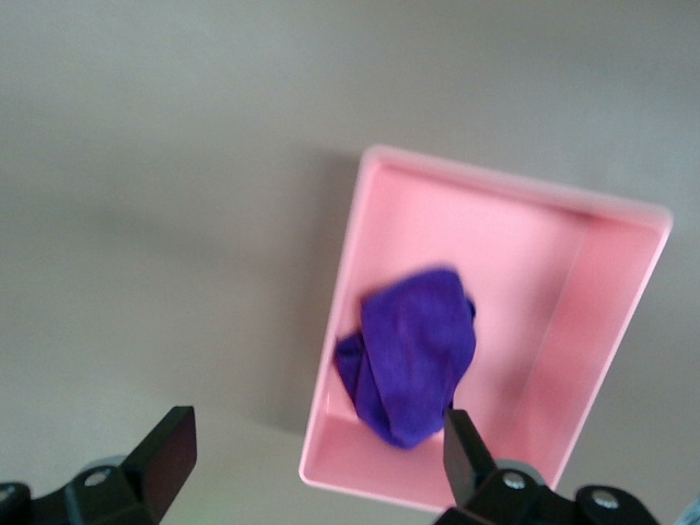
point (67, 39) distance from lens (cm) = 40
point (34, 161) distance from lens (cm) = 44
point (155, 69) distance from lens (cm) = 41
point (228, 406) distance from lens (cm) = 51
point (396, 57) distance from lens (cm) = 39
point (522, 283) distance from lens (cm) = 45
